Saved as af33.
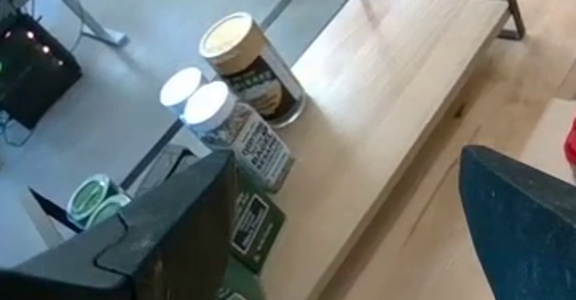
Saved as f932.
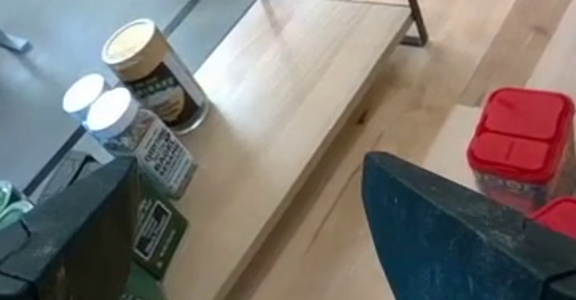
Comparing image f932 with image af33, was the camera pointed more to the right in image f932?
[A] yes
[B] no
[A] yes
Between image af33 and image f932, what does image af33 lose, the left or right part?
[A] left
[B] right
[B] right
